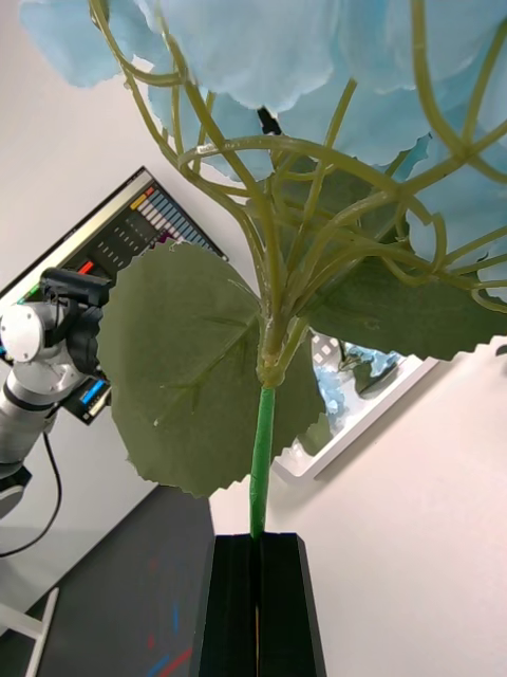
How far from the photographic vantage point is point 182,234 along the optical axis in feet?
6.807

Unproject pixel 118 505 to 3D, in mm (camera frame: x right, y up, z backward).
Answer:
(-851, -1086, -2719)

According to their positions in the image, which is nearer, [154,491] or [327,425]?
[327,425]

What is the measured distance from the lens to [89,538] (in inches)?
108.49

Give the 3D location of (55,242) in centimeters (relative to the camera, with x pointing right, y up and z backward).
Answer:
(-88.1, 44.4, -188.8)

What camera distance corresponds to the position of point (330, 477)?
68.6 cm

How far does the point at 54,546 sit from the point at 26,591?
0.417 m

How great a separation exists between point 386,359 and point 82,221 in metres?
1.662

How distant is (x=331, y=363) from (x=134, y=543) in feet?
7.150

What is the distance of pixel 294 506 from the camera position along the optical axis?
2.296 feet

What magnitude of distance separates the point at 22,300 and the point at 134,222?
0.613 metres

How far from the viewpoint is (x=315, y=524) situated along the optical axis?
0.642 meters

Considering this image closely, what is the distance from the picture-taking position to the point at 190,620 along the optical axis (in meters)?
1.754

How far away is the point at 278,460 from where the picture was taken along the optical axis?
0.679 m

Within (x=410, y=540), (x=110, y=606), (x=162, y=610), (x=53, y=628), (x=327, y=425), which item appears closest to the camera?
(x=410, y=540)

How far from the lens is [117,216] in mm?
1938

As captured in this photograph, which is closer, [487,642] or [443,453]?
[487,642]
